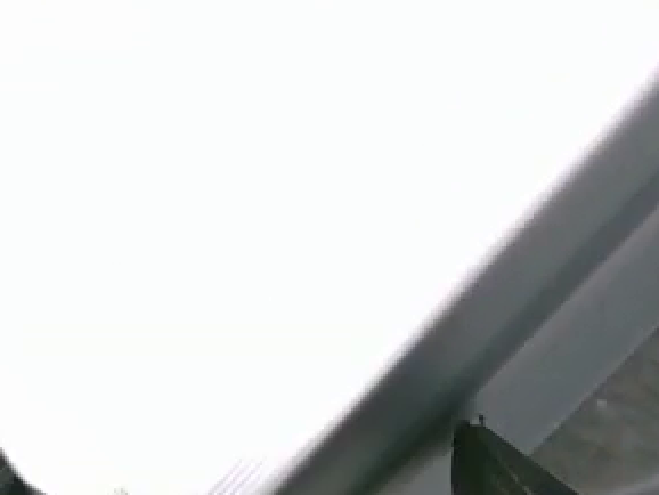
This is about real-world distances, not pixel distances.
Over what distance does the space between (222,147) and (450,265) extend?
0.111 ft

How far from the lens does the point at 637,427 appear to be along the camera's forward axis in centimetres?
23.5

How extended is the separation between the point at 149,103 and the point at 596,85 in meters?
0.057

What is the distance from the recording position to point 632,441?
9.24 inches

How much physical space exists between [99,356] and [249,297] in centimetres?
2.1

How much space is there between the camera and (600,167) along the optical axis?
0.353 feet

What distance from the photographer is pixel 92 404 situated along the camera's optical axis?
0.371 feet

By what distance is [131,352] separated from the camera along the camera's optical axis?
11.3 centimetres

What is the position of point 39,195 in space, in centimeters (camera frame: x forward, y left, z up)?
(12.2, 4.0, 0.7)

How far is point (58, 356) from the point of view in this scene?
0.116 meters

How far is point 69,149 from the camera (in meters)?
0.122

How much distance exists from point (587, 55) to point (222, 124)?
4.6 centimetres

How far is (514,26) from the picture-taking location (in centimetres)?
10.9

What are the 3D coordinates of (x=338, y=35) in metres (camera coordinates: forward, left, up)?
(0.117, -0.001, 0.027)

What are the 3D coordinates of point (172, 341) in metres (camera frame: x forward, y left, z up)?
(0.113, 0.020, -0.012)

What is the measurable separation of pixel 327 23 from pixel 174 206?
0.030m

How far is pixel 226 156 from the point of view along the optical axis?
0.117 meters
